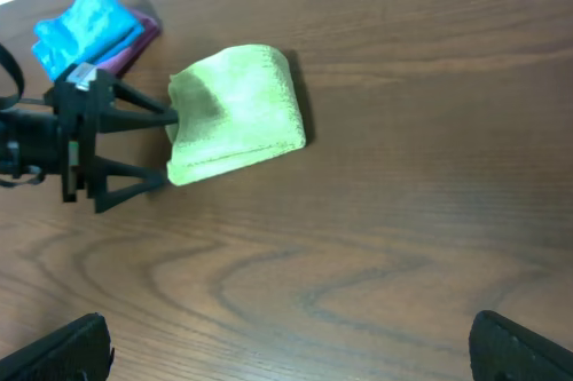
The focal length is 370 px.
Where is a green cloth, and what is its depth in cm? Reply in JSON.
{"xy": [237, 129], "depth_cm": 37.9}
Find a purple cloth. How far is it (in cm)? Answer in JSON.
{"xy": [131, 52], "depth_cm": 54.8}
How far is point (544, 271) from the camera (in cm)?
26.3
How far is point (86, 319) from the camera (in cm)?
8.8
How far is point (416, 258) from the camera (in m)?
0.301
